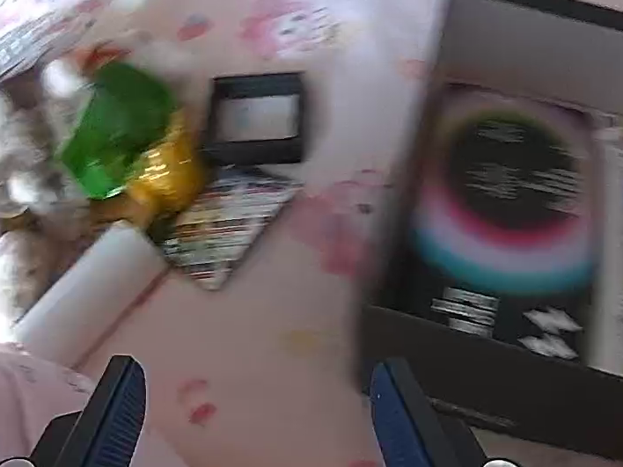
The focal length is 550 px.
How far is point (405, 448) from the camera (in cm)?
9.0
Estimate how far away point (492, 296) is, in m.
0.250
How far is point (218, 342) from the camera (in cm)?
29.3
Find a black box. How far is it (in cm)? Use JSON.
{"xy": [515, 40], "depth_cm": 31.8}
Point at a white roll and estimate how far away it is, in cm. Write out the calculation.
Location: (109, 278)
Opposite edges: (64, 274), (115, 323)
Span in the image = sqrt((115 - 64)^2 + (323 - 274)^2) = 71 px
Actual span: about 4.1 cm
Distance from the camera = focal length * actual span / span in the image = 550 * 4.1 / 71 = 31.8 cm
